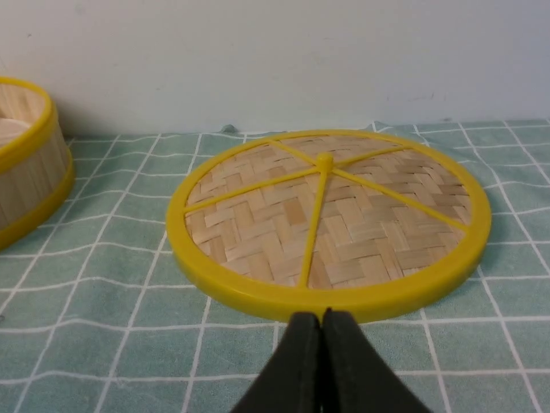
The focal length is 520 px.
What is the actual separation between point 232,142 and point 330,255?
24.5 centimetres

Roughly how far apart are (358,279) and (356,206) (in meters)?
0.073

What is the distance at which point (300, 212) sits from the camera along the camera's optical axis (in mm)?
391

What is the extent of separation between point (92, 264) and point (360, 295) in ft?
0.675

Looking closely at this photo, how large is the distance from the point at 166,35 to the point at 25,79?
16.3cm

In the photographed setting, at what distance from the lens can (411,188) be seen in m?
0.408

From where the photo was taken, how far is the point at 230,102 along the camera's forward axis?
571mm

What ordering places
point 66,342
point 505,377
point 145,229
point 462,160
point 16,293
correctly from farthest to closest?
point 462,160
point 145,229
point 16,293
point 66,342
point 505,377

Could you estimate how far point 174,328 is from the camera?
340mm

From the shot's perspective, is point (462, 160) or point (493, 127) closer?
point (462, 160)

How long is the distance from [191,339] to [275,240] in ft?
0.296

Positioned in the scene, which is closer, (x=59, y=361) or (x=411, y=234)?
(x=59, y=361)

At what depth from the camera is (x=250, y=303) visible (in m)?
0.336

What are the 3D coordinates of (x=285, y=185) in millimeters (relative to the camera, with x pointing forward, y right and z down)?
(423, 8, -17)

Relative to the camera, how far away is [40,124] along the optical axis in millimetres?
459

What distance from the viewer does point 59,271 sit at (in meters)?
0.400

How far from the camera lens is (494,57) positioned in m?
0.525

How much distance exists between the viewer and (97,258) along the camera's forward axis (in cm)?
40.6

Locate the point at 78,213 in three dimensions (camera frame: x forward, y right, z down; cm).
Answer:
(46.5, -17.1, 0.6)

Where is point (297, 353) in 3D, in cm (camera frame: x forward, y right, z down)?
(9.4, 0.4, 2.7)

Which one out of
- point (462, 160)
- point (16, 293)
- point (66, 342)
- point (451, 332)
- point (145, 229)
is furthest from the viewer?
point (462, 160)

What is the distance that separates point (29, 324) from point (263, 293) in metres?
0.159

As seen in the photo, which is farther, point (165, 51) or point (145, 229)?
point (165, 51)
